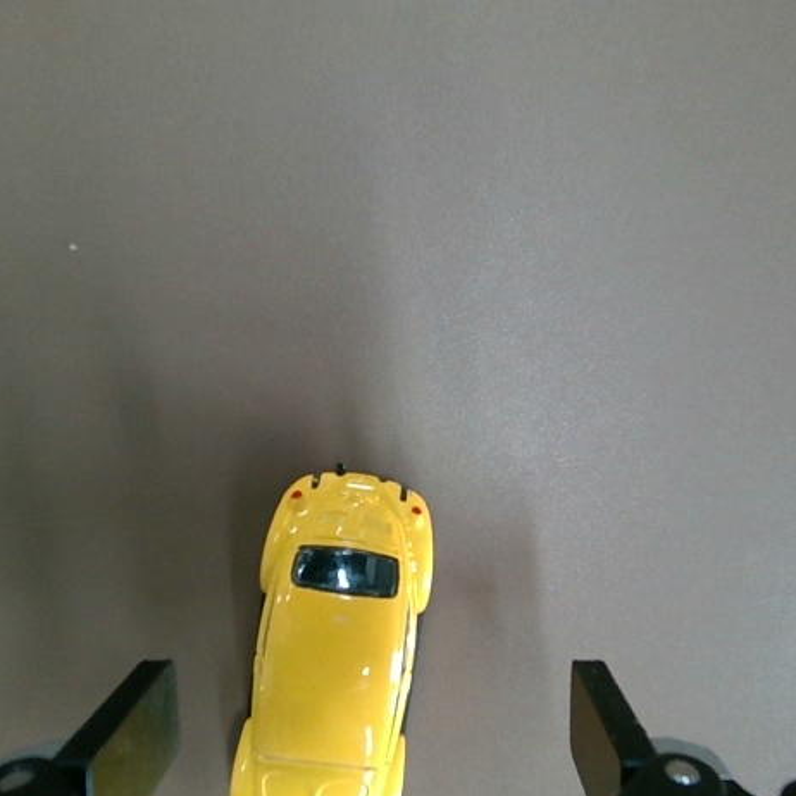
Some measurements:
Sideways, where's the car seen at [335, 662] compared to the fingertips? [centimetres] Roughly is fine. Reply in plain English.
Roughly 1 centimeter to the left.

